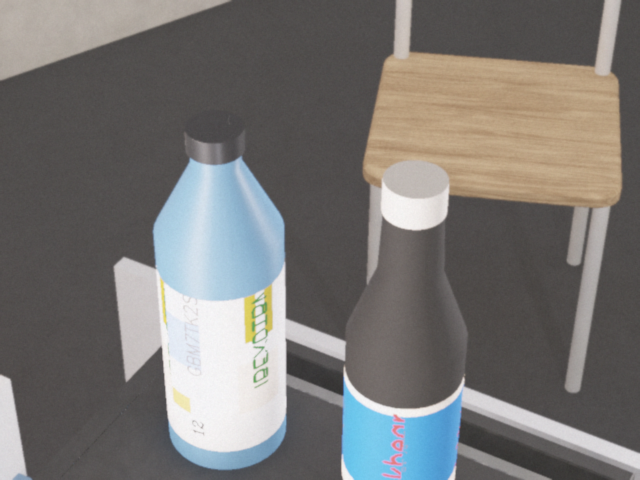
(1) Please tell me the depth of the bottle at <222, 302> as seen from the camera.
A: 1.50 meters
B: 0.37 meters
C: 3.02 meters
D: 0.75 meters
Solution: D
(2) Please tell me the depth of the spot at <596, 461> as seen from the camera.
A: 1.48 meters
B: 0.28 meters
C: 0.85 meters
D: 0.49 meters
Solution: C
(3) Please tell me the depth of the spot at <149, 347> as seen from the camera.
A: 3.88 meters
B: 0.81 meters
C: 8.47 meters
D: 1.78 meters
Solution: D
